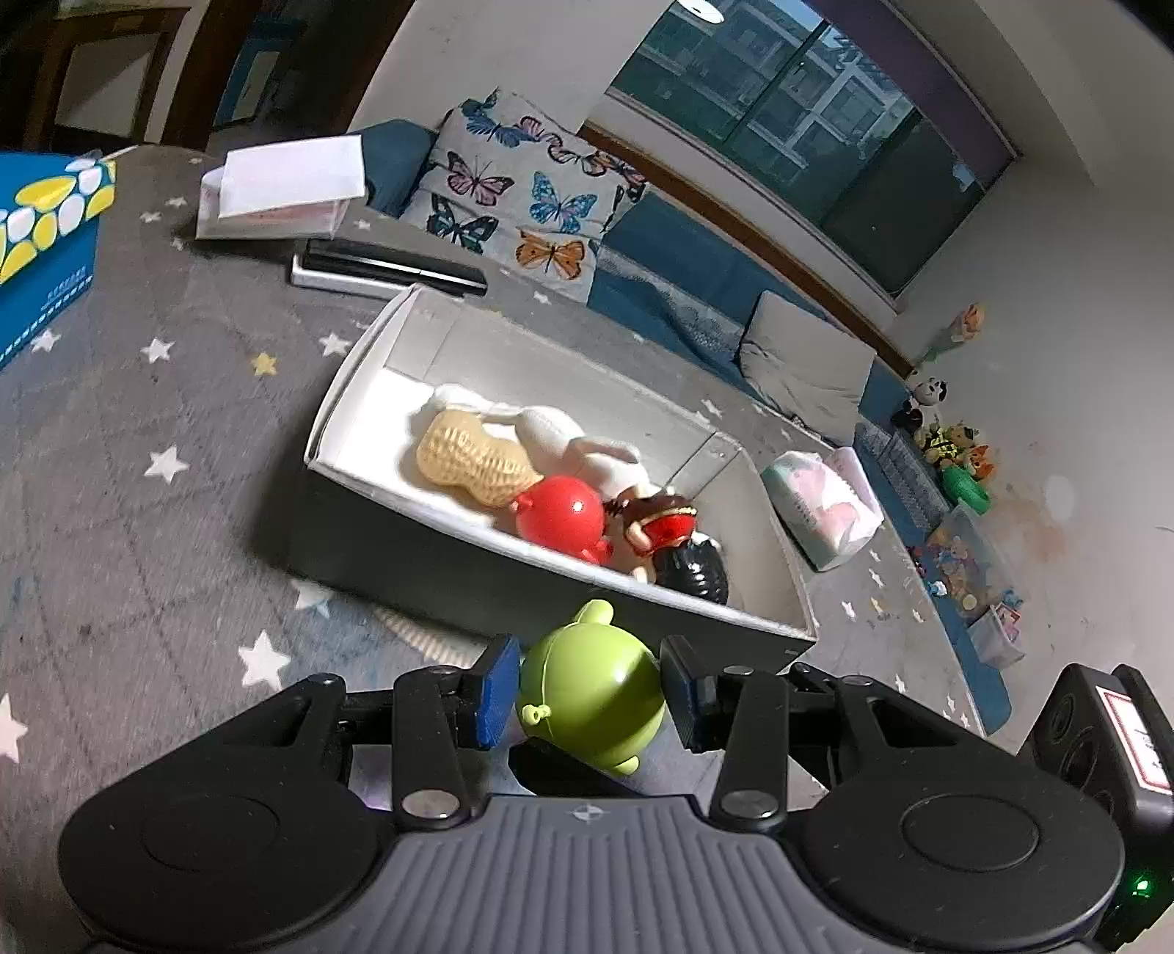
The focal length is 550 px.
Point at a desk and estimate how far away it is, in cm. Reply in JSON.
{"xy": [147, 412], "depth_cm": 22.3}
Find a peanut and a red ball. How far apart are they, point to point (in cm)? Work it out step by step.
Peanut: pixel (470, 463), depth ≈ 29.4 cm
Red ball: pixel (562, 508), depth ≈ 28.8 cm
Offset in the image plane ≈ 5.7 cm
Depth offset = 29.4 − 28.8 = 0.6 cm
Distance = √(offset in the image plane² + depth offset²) = √(5.7² + 0.6²) = 5.7 cm
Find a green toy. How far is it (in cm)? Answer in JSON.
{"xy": [595, 690], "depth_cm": 14.6}
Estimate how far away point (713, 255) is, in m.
1.85
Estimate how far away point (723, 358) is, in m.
1.98
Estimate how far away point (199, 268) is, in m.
0.31
